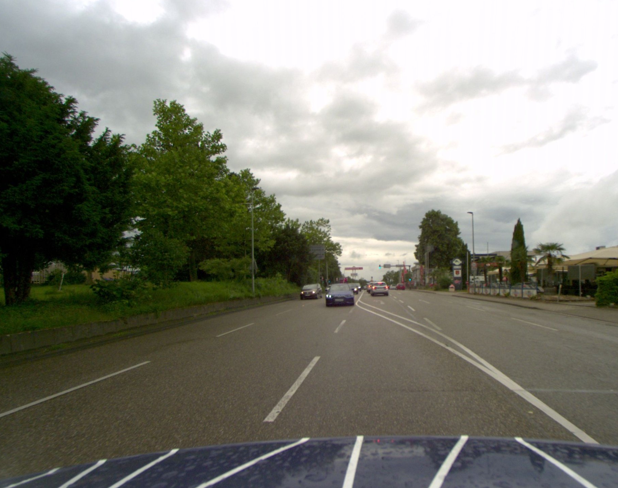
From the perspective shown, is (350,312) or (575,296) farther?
(575,296)

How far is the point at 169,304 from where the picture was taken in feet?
49.5

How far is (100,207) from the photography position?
11.6 m

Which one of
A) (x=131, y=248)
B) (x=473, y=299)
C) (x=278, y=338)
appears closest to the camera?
(x=278, y=338)

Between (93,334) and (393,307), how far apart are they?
1373 cm

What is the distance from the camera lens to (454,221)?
218 ft

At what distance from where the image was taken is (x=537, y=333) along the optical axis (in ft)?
27.2

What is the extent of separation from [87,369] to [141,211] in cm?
940

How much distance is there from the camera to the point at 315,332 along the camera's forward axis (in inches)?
394

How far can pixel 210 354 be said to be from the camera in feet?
26.0

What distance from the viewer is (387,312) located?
15552 millimetres

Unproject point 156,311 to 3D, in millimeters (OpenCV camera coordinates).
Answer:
(-6034, 2810, 13570)

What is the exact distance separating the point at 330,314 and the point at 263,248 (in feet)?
57.6

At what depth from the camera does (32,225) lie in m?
10.0

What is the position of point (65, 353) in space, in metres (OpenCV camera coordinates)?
(-6.38, 3.00, 9.22)

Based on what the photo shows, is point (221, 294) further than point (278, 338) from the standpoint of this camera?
Yes

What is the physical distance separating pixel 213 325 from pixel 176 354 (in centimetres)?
579

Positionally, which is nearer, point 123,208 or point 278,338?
point 278,338

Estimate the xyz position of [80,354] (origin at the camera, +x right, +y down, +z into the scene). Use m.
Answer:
(-6.21, 3.13, 9.48)

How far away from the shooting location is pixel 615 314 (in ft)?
36.9

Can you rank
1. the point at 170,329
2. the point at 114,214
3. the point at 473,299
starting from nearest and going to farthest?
the point at 114,214, the point at 170,329, the point at 473,299

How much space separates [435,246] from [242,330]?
61.9 meters

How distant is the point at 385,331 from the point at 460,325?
3073mm
